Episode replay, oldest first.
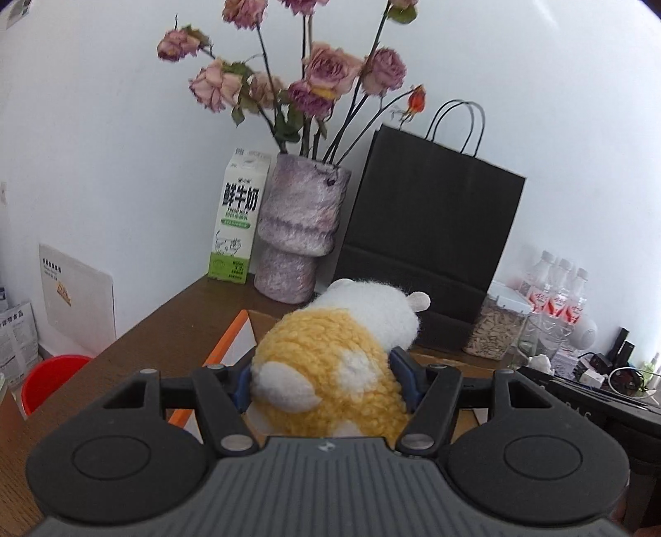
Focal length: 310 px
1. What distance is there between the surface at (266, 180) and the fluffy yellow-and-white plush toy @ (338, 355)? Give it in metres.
0.450
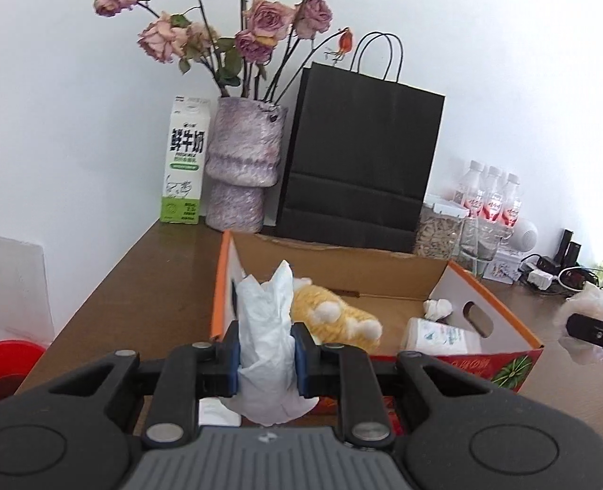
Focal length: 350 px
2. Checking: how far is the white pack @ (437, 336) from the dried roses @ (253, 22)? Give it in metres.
0.465
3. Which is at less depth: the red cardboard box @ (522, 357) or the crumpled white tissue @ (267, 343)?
crumpled white tissue
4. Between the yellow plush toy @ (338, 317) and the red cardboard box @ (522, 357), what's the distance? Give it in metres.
0.197
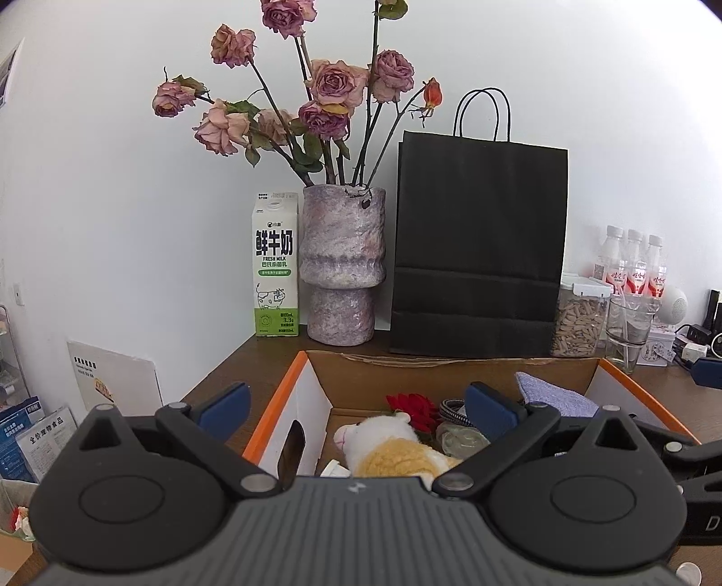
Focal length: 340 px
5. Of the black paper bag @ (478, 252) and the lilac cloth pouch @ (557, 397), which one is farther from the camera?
black paper bag
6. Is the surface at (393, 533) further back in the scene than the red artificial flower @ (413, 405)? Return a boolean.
false
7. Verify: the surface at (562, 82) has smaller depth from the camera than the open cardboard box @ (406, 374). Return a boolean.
false
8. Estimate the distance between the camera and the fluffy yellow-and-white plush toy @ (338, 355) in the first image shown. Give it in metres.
0.116
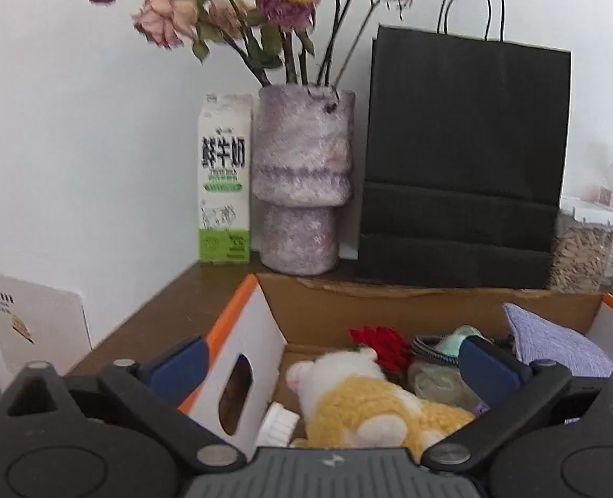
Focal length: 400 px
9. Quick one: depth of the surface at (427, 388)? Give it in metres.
0.251
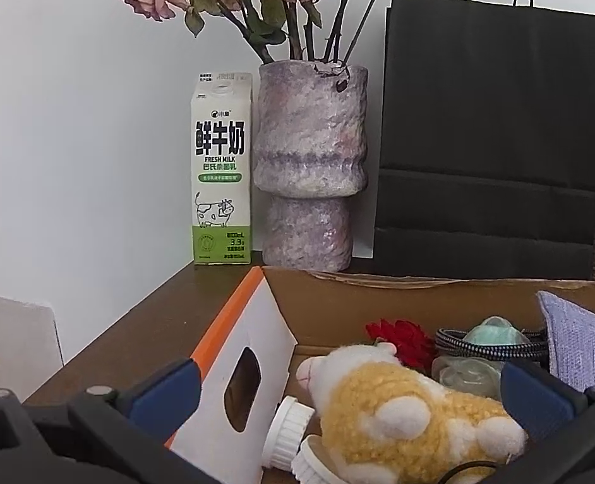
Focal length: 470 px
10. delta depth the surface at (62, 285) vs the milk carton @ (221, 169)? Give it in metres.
0.224
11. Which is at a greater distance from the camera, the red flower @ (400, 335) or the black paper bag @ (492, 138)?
black paper bag
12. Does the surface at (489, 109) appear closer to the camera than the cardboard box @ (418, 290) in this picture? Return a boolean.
false
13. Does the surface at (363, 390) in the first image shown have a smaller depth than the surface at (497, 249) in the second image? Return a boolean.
true
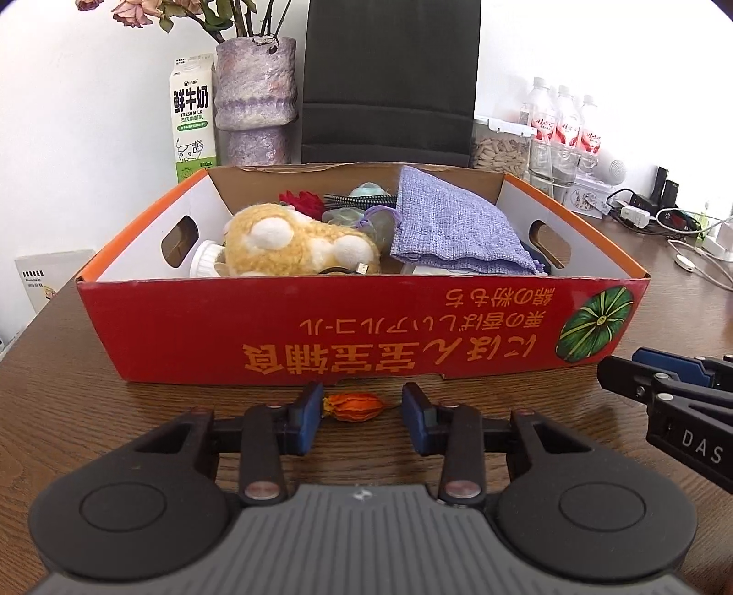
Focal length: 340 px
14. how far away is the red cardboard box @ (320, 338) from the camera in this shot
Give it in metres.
0.158
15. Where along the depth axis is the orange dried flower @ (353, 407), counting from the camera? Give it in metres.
0.157
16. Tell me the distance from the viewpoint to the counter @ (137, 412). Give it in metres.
0.155
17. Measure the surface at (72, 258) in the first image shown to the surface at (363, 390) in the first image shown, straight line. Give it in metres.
1.005
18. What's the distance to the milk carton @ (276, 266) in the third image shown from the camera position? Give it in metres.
0.526
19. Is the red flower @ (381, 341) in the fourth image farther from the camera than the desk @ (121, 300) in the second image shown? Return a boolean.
false
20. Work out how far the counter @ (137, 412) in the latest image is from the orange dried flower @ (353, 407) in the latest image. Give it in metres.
0.123
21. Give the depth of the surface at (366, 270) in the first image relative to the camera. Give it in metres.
0.496
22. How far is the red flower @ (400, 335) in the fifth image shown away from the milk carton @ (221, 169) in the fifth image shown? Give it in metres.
0.334
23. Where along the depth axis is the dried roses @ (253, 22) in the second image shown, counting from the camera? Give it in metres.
0.424
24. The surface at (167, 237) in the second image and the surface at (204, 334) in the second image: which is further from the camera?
surface at (167, 237) in the second image
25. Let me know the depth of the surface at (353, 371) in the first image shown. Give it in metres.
0.113
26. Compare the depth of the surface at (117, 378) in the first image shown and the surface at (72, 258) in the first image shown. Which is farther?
surface at (72, 258) in the first image shown
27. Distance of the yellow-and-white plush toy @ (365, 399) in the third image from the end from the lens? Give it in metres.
0.183
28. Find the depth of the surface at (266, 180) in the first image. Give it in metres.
0.506
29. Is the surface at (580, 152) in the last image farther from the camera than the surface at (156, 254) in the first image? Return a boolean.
false
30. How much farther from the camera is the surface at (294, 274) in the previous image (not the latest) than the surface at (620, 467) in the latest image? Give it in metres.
0.300
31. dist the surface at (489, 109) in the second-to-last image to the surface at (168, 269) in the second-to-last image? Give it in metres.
0.516
